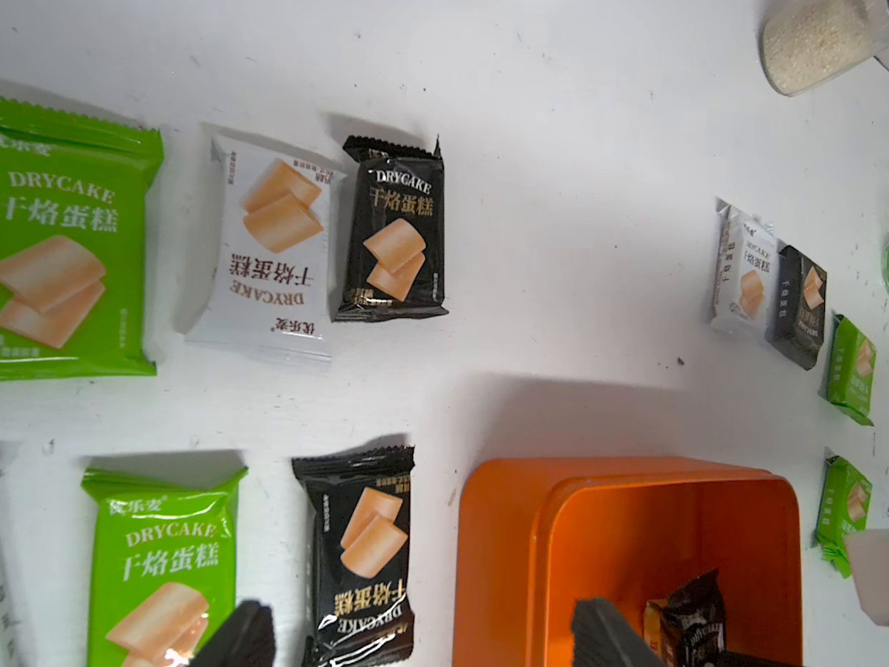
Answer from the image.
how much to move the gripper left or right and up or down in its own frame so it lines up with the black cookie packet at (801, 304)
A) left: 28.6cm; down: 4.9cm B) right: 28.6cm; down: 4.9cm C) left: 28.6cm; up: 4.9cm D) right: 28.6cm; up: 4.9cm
B
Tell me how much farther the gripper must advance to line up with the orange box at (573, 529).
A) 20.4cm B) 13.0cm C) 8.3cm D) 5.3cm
B
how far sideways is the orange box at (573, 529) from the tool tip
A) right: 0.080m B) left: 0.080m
A
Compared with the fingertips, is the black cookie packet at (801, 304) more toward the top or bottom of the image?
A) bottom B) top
B
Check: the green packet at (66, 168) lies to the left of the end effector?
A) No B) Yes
B
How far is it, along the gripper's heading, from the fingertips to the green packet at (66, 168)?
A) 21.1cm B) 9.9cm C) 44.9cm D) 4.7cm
B
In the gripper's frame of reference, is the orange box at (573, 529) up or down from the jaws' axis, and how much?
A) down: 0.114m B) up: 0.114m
A
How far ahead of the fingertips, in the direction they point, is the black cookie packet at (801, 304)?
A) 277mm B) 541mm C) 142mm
A
